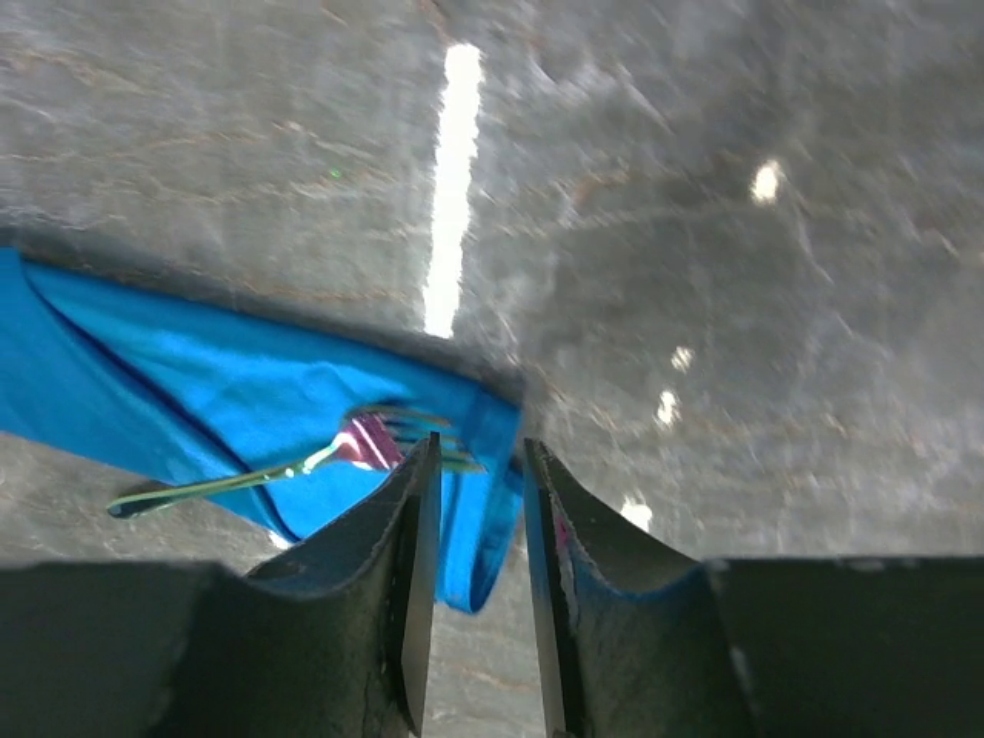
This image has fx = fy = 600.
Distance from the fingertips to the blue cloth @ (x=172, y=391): 122 millimeters.
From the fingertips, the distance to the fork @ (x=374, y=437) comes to 50 millimeters.
